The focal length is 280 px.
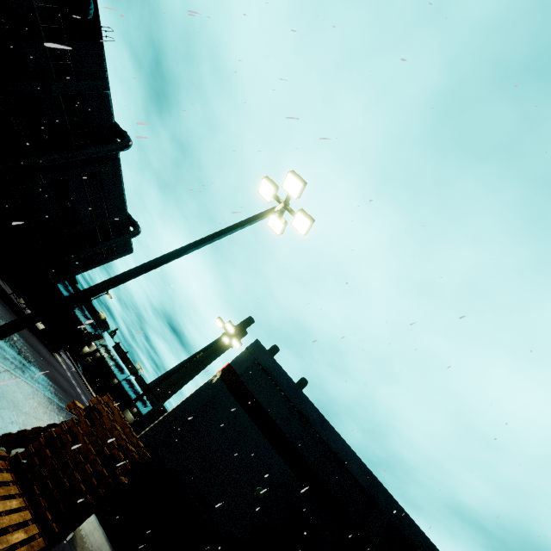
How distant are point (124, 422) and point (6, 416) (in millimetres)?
5757

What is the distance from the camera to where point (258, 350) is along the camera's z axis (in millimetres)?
17922

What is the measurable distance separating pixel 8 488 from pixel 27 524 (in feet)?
2.73

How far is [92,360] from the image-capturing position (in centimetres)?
7538

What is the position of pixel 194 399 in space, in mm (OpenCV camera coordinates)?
(-4497, 6876, 15227)

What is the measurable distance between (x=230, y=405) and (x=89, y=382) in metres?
65.2

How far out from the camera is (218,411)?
15.5 meters

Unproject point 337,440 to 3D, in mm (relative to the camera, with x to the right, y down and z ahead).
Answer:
(3645, 9762, 16312)

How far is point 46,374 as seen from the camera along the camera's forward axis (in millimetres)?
23281

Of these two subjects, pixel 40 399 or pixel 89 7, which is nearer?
pixel 40 399

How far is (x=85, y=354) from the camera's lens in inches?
2968

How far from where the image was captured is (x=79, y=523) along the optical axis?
7.04 metres

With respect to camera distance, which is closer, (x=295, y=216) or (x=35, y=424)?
(x=295, y=216)

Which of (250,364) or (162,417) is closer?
(162,417)

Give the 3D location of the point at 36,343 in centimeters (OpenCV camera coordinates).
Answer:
(-2447, 701, 2822)

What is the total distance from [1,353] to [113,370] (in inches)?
2559

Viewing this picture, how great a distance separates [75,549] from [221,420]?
7720 mm

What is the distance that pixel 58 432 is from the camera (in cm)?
659

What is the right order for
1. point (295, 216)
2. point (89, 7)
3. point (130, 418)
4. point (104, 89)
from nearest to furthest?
point (295, 216)
point (89, 7)
point (104, 89)
point (130, 418)

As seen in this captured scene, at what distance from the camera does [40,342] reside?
31484 mm

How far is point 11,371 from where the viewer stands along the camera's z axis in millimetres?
12922

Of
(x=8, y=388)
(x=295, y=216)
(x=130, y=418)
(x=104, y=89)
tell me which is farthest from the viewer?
(x=130, y=418)

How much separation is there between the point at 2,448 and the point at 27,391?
743cm
